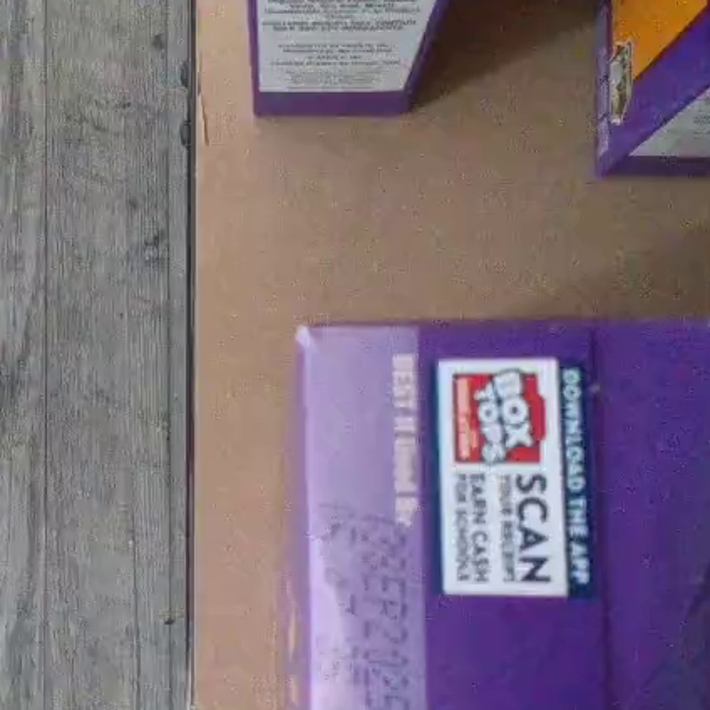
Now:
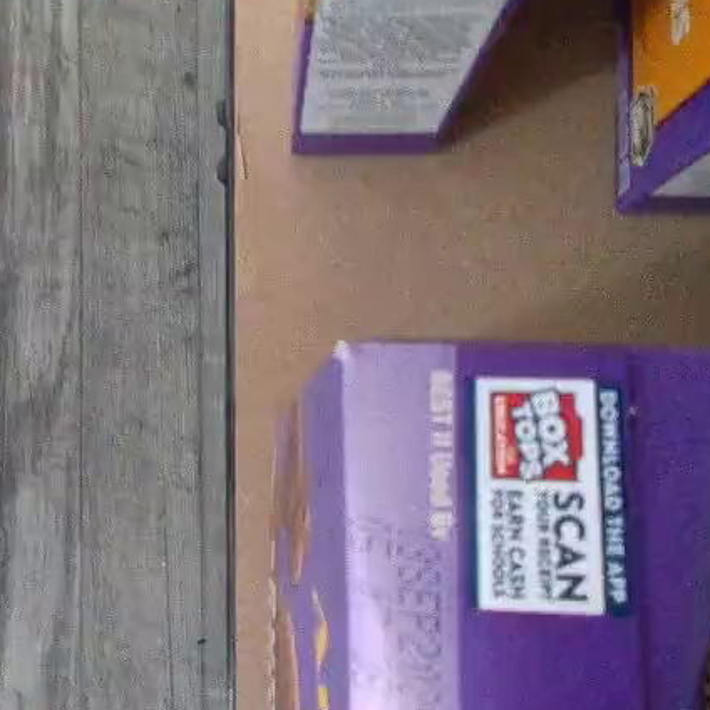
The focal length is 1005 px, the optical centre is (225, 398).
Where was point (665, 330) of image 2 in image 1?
[643, 300]
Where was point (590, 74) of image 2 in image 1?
[566, 31]
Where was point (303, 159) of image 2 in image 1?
[265, 121]
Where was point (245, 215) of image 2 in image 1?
[206, 180]
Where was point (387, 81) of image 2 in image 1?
[343, 34]
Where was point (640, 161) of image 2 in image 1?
[618, 120]
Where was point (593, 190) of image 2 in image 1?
[569, 152]
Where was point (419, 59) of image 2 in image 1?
[375, 9]
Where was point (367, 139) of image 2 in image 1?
[330, 99]
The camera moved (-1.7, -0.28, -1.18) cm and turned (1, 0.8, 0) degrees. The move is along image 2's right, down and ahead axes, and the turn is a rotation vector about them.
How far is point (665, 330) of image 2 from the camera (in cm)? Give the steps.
Same point in image 1: (643, 300)
Lens distortion: small
Without the rotation = (643, 300) rotated by (-1, -0.8, 0) degrees = (626, 318)
Parallax in x = 626 − 665 = -39 px
Pixels from centre = 626 − 225 = 401 px
Depth = (focal length × move right − pixels from centre × move ahead) / parallax = (1005 × (-1.7) − 401 × (-1.18)) / (-39) = (-1708.5 − (-473.18)) / (-39) = -1235.32 / (-39) = 31.7 cm
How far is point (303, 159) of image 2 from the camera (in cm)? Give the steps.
Same point in image 1: (265, 121)
Lens distortion: small
Without the rotation = (265, 121) rotated by (-1, -0.8, 0) degrees = (251, 140)
Parallax in x = 251 − 303 = -52 px
Pixels from centre = 251 − 225 = 26 px
Depth = (focal length × move right − pixels from centre × move ahead) / parallax = (1005 × (-1.7) − 26 × (-1.18)) / (-52) = (-1708.5 − (-30.68)) / (-52) = -1677.82 / (-52) = 32.3 cm
